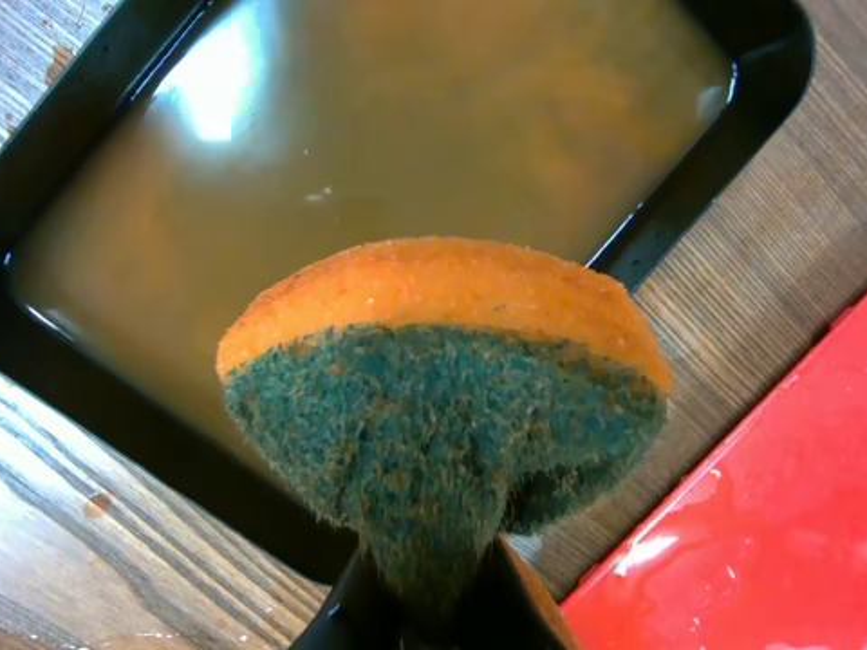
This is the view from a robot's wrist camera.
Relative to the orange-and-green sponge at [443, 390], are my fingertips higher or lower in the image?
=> lower
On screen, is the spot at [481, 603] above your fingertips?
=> no
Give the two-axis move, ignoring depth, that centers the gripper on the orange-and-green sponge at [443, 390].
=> 2mm right and 36mm up
